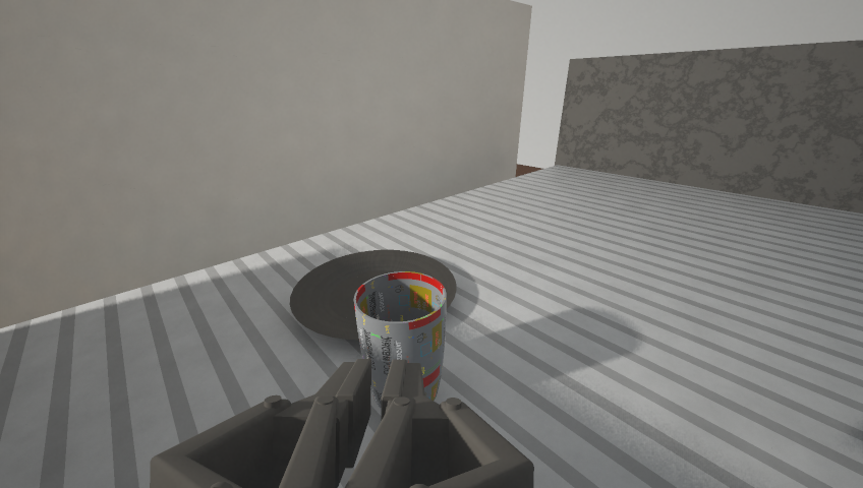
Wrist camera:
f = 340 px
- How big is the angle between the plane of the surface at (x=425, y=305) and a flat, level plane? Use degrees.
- 89 deg
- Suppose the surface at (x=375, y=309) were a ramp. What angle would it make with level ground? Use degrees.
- 89 deg
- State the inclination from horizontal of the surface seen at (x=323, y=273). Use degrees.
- 17 deg
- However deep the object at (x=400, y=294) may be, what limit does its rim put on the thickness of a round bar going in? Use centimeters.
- 8.4 cm
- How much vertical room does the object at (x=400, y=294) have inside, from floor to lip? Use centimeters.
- 11.7 cm
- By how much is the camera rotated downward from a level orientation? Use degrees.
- 25 deg
